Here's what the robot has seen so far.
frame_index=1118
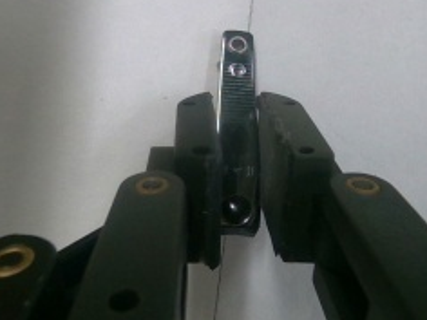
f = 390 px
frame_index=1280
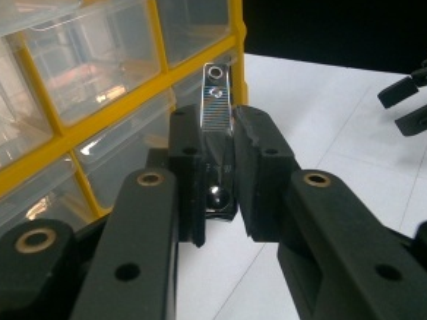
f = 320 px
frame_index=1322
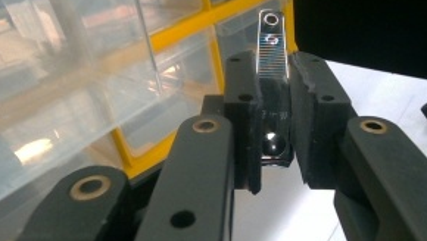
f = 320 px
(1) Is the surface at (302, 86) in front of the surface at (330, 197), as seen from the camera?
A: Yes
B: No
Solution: A
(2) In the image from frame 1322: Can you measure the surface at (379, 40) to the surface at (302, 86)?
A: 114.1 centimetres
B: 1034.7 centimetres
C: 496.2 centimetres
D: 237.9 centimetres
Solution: A
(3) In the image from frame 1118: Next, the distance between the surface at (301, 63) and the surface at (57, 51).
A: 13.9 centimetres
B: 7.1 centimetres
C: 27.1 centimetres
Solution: B
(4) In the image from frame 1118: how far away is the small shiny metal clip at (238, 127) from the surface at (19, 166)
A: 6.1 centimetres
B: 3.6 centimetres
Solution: A
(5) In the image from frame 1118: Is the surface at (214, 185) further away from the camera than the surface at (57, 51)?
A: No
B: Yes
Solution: A
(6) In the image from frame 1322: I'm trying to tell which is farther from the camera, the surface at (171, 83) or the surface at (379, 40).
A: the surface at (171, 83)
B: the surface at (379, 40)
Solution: B
